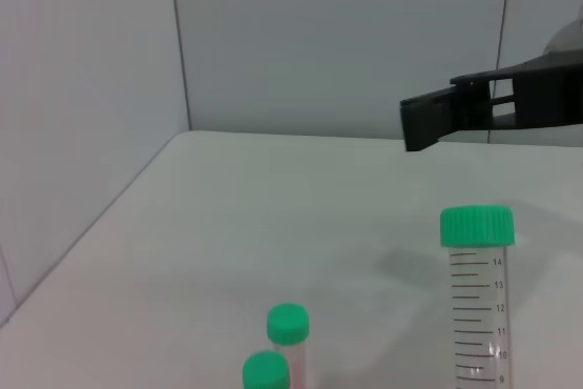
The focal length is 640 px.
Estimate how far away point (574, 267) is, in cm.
56.4
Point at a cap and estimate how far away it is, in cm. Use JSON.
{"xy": [288, 328], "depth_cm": 31.1}
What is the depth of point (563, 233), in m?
0.61
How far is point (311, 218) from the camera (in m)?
0.63
